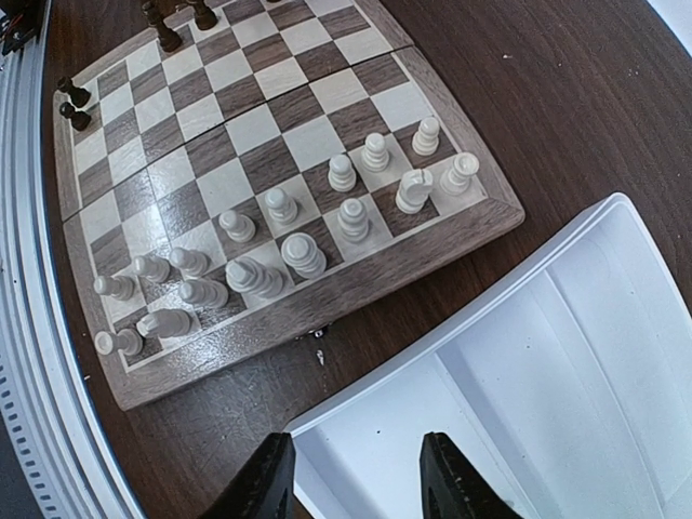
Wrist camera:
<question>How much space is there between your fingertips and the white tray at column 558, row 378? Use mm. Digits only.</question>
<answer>181</answer>
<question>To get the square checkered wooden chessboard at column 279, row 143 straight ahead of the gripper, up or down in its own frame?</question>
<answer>up</answer>
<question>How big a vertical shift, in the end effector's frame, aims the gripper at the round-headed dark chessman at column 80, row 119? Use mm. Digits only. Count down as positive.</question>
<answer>-98</answer>
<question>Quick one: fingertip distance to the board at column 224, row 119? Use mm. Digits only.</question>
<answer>212</answer>
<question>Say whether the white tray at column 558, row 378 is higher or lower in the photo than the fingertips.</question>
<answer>higher</answer>
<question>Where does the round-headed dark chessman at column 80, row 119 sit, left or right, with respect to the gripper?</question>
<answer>left</answer>
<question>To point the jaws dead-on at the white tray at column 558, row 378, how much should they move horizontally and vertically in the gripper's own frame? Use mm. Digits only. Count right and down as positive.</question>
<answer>(135, 71)</answer>
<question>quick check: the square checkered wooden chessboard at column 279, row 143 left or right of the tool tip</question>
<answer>left</answer>
